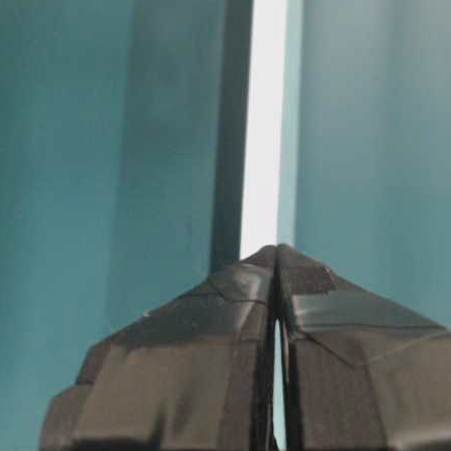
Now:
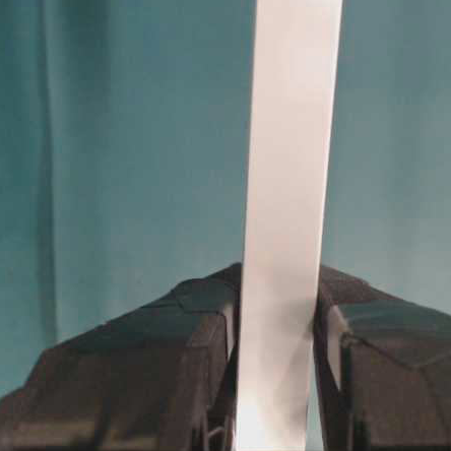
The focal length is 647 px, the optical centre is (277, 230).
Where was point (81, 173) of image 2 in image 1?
out of view
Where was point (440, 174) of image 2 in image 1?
[447, 226]
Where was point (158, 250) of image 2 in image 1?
[42, 332]
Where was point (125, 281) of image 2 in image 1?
out of view
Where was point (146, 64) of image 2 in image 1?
[50, 75]
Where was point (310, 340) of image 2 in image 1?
moved
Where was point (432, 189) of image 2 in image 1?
[437, 246]
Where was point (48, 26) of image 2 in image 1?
out of view
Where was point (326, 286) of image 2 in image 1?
on the gripper
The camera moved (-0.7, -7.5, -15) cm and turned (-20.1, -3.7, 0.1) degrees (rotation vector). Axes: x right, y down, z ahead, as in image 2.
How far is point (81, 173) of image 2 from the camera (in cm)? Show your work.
Match in image 1: out of view, so can't triangulate
Depth by eye ≈ 45.2 cm
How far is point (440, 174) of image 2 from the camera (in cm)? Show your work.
Match in image 1: (447, 226)
Lens distortion: small
Without the rotation = (447, 226) rotated by (20.1, 3.7, -0.1) degrees = (506, -14)
Disparity in y = -14 - 174 = -188 px
Pixels from centre = -14 - 230 = -244 px
Depth = (focal length · move down - pixels from centre · move ahead) / disparity = (647 · (-7.5) - (-244) · (-15)) / (-188) = (-4852.5 - 3660) / (-188) = -8512.5 / (-188) = 45.3 cm
